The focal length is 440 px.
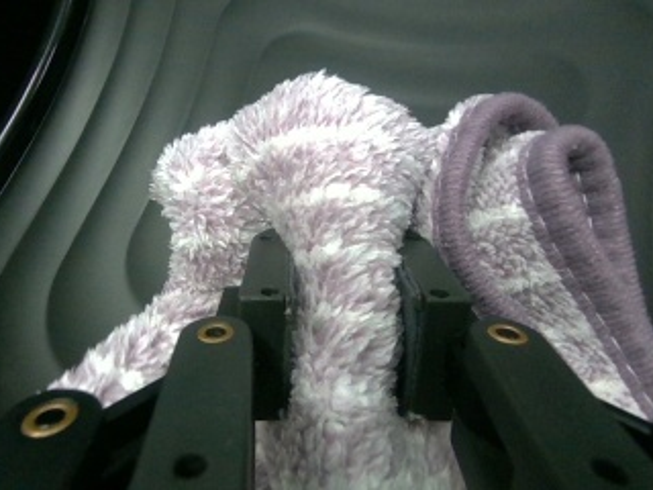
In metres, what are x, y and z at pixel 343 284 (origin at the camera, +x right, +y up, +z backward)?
(0.003, -0.008, -0.087)

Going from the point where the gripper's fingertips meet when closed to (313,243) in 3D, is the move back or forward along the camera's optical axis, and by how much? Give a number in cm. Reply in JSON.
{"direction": "back", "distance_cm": 2.1}

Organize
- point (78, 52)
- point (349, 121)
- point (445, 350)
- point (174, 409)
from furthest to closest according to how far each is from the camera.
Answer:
point (78, 52) > point (349, 121) > point (445, 350) > point (174, 409)

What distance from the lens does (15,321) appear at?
5.50 inches

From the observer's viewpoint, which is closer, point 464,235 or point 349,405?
point 349,405

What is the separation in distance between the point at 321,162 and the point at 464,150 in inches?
1.47

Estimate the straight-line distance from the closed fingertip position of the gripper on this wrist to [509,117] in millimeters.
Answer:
65

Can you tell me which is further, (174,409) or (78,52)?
(78,52)

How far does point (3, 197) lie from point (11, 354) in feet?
0.179

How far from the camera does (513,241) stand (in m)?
0.114

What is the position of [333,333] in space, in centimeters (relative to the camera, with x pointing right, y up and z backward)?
(0.1, -1.7, -8.4)

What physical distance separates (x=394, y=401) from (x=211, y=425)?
43 millimetres

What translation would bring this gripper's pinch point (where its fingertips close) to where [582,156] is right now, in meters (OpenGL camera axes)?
(0.067, 0.032, -0.009)

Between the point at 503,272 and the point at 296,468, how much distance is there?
0.068 m

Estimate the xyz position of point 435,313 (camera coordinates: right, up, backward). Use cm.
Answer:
(1.8, -1.2, -7.7)

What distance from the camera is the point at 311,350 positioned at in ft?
0.277

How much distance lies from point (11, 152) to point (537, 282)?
172 millimetres

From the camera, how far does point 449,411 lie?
8.1 centimetres

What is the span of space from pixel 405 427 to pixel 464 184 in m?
0.057

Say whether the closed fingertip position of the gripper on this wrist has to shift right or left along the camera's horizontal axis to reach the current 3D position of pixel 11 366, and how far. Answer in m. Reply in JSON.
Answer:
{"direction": "left", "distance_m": 0.103}

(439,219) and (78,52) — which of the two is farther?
(78,52)

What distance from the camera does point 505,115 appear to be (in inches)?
4.70

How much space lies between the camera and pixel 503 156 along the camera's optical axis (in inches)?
4.69

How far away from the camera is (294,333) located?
0.287ft

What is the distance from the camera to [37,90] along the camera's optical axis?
0.152 meters

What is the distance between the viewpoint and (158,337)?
10.2 centimetres

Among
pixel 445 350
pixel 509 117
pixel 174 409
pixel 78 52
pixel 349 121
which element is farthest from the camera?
pixel 78 52
